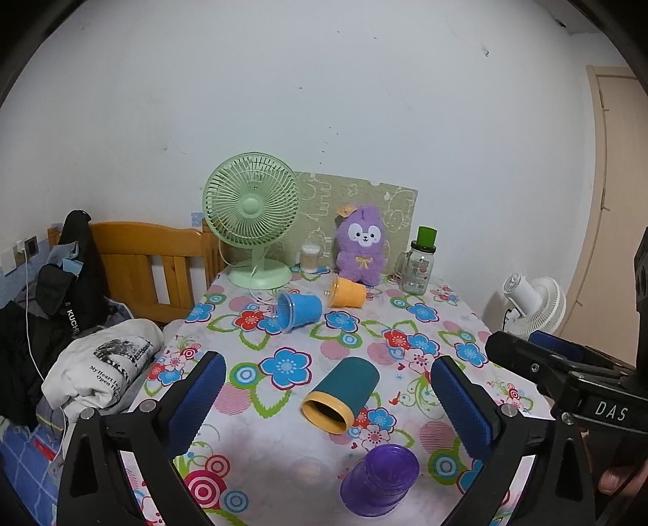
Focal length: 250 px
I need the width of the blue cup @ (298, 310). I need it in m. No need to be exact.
Something like 0.09 m.

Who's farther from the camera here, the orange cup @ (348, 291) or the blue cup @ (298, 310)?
It's the orange cup.

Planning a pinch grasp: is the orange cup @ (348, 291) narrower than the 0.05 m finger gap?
No

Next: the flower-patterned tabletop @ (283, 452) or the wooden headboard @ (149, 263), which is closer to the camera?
Going with the flower-patterned tabletop.

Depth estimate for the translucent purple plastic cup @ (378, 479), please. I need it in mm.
156 mm.

